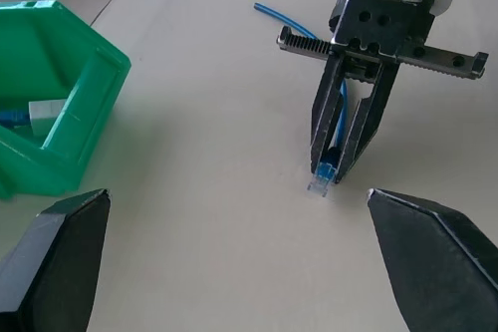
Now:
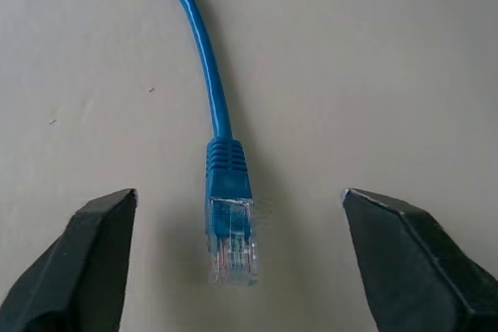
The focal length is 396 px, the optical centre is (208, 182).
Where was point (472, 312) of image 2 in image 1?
on the gripper
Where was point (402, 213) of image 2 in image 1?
on the gripper
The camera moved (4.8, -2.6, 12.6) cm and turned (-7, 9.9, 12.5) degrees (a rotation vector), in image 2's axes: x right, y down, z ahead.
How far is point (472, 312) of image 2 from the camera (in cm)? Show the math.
In image 1: it moves with the camera, so can't triangulate
Depth by eye ≈ 6.0 cm
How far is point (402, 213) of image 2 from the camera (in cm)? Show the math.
In image 1: it moves with the camera, so can't triangulate
Depth by eye ≈ 7.8 cm
